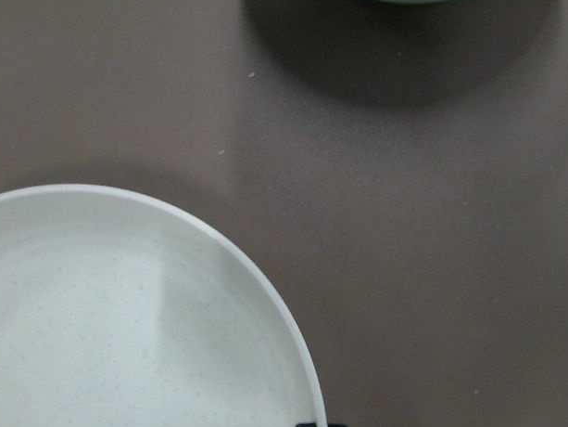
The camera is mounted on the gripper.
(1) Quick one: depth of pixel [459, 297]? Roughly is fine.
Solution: It's 17 centimeters away.
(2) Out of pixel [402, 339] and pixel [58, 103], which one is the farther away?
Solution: Pixel [58, 103] is further.
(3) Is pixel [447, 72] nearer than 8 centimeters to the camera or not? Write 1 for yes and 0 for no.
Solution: 0
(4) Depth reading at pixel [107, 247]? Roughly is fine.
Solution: Close to 18 centimeters.
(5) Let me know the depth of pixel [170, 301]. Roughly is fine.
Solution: It's about 18 centimeters away.
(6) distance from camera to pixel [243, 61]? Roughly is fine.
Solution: The camera is 19 centimeters from pixel [243, 61].
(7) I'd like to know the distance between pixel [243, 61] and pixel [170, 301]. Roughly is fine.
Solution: approx 11 centimeters
